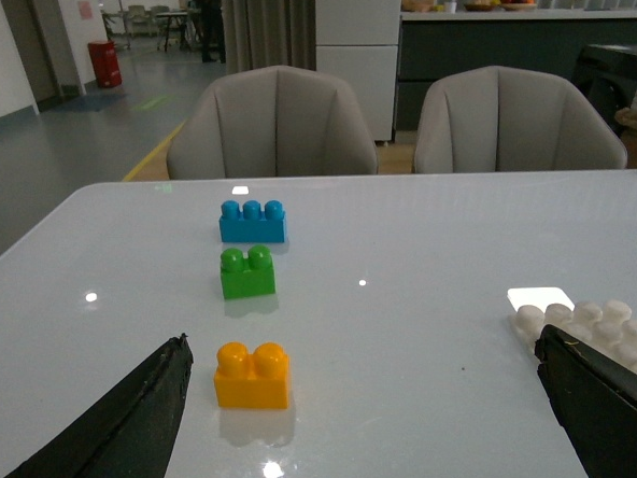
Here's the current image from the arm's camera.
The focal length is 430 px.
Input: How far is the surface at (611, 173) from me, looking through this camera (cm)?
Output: Its depth is about 88.9 centimetres.
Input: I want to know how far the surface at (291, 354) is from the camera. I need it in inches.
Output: 17.4 inches, roughly.
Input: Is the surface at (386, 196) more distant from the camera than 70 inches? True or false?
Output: False.
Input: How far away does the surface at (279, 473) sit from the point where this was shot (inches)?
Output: It's about 13.1 inches away.
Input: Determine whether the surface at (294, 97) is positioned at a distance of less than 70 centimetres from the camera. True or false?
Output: False.
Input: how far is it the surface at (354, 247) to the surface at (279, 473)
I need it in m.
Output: Roughly 0.357 metres in a straight line.
